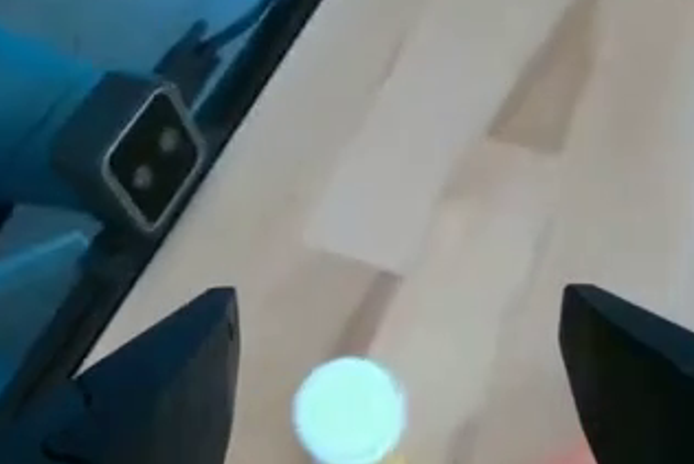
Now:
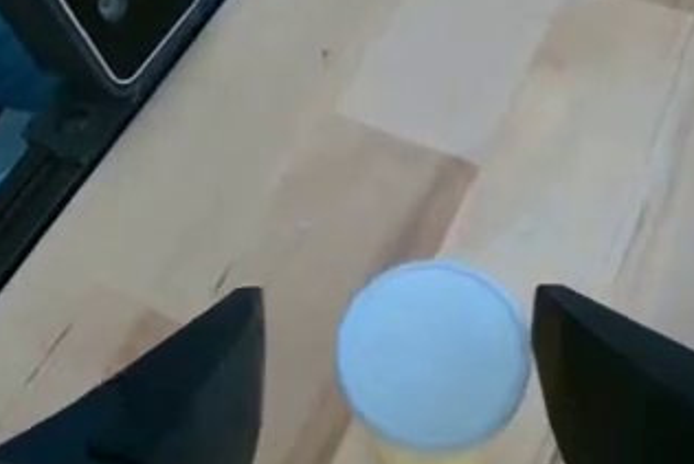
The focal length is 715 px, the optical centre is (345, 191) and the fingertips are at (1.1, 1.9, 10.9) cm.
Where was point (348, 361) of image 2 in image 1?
[301, 418]
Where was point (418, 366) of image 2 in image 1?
[342, 422]
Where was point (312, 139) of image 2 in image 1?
[284, 263]
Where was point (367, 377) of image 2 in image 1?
[313, 429]
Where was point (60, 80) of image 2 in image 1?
[105, 226]
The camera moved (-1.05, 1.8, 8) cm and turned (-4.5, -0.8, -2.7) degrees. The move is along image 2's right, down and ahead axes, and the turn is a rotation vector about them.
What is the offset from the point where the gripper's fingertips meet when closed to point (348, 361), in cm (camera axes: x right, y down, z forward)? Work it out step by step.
In image 1: (301, 418)
Lens distortion: small
Corrected for the turn = (301, 418) rotated by (4.5, 0.8, 2.7) degrees = (303, 355)
Disparity in x = 303 - 348 = -45 px
Pixels from centre = 303 - 345 = -42 px
Depth = (focal length * move right - pixels from centre * move ahead) / disparity = (715 * (-1.05) - (-42) * 8) / (-45) = (-750.75 - (-336)) / (-45) = -414.75 / (-45) = 9.2 cm
Right of the camera = (x - centre x) * depth / focal length = (348 - 345) * 9.2 / 715 = 0.0 cm
Down from the camera = (y - centre y) * depth / focal length = (361 - 191) * 9.2 / 715 = 2.2 cm
From the fingertips = (right, down, depth) - fingertips = (0.0, 2.2, 9.2) - (1.1, 1.9, 10.9) = (-1.1, 0.3, -1.7) cm
Between the fingers? yes
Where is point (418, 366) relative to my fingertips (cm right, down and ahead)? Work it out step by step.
In image 1: (342, 422)
Lens distortion: small
Corrected for the turn = (342, 422) rotated by (4.5, 0.8, 2.7) degrees = (343, 361)
Disparity in x = 343 - 418 = -75 px
Pixels from centre = 343 - 345 = -2 px
Depth = (focal length * move right - pixels from centre * move ahead) / disparity = (715 * (-1.05) - (-2) * 8) / (-75) = (-750.75 - (-16)) / (-75) = -734.75 / (-75) = 9.8 cm
Right of the camera = (x - centre x) * depth / focal length = (418 - 345) * 9.8 / 715 = 1.0 cm
Down from the camera = (y - centre y) * depth / focal length = (366 - 191) * 9.8 / 715 = 2.4 cm
From the fingertips = (right, down, depth) - fingertips = (1.0, 2.4, 9.8) - (1.1, 1.9, 10.9) = (-0.1, 0.5, -1.1) cm
Between the fingers? yes
